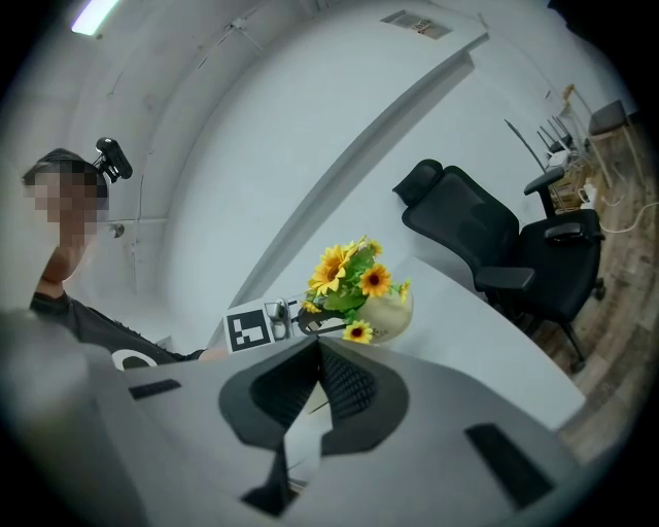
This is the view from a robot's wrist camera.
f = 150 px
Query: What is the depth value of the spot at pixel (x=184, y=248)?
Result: 138.1 centimeters.
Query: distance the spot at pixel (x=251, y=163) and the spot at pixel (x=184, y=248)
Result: 125.0 centimeters.
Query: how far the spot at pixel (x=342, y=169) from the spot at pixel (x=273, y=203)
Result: 50.1 centimeters.
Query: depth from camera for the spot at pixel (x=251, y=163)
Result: 96.4 centimeters.
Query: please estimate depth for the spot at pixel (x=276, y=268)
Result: 121.0 centimeters.
